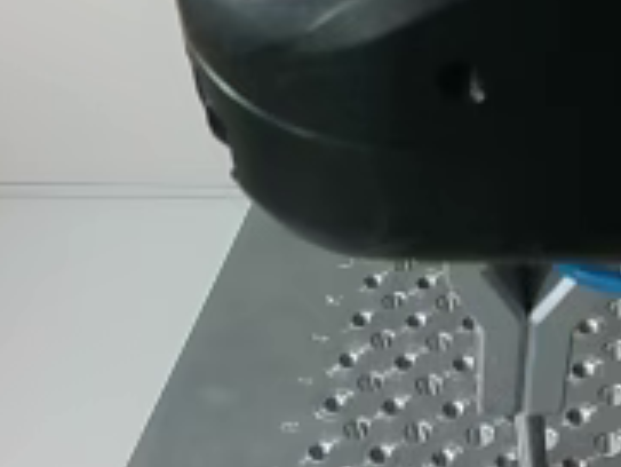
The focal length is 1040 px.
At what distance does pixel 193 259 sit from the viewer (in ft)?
5.184

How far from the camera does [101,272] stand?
159.3cm

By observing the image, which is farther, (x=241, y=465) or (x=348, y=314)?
(x=348, y=314)

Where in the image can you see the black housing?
[560,56]

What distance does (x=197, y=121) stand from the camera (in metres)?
1.579

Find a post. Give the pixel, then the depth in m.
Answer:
[530,437], 0.279 m

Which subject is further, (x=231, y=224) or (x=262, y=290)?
(x=231, y=224)

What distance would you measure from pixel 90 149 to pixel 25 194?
172 mm

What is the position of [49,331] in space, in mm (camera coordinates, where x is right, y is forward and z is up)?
(-363, 1516, -139)

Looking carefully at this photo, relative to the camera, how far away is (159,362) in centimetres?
141.9

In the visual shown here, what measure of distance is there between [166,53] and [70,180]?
1.079ft

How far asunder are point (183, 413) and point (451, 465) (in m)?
0.095

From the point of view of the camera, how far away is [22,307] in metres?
1.569

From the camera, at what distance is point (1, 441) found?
4.502 feet

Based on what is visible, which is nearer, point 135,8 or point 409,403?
point 409,403

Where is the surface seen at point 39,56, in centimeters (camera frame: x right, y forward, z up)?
(-37.8, 156.6, 24.6)

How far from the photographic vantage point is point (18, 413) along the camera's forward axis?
140.5 cm

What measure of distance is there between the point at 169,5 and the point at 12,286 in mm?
486

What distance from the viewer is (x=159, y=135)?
1616 mm
